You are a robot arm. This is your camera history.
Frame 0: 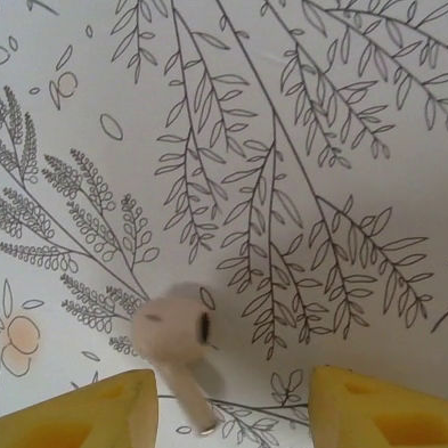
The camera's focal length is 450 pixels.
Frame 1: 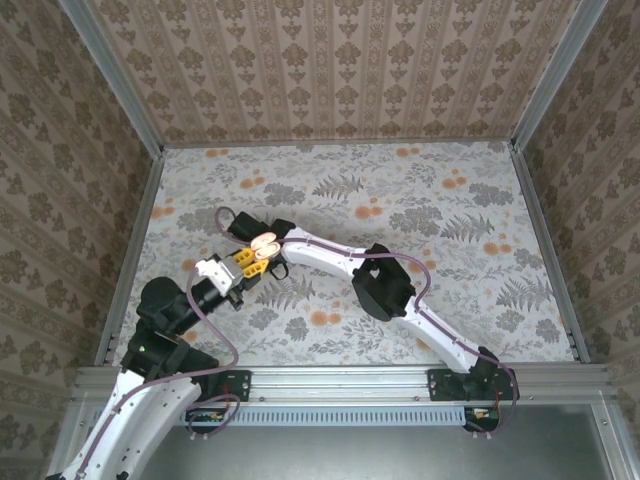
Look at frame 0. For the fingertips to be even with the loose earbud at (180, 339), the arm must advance 1 centimetre.
